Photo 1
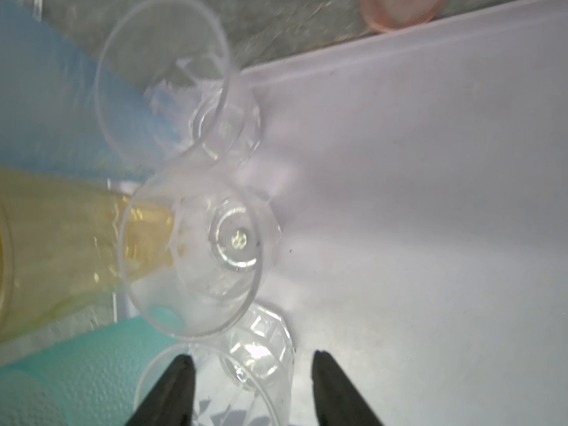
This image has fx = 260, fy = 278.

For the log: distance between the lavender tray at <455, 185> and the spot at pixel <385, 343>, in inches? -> 4 in
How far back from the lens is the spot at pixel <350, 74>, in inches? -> 8 in
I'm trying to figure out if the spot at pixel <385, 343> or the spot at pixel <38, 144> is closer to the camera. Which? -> The spot at pixel <38, 144>
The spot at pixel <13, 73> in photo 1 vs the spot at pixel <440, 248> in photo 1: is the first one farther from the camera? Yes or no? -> No
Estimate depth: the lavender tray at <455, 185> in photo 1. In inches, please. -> 7 in
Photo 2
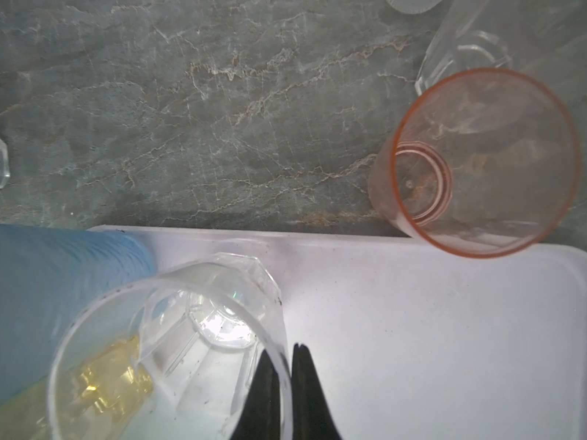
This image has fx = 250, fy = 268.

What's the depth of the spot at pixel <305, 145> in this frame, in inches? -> 7 in
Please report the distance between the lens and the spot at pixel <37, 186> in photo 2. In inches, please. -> 8 in
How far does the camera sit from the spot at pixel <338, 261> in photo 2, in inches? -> 7 in
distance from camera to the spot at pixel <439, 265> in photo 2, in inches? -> 7 in
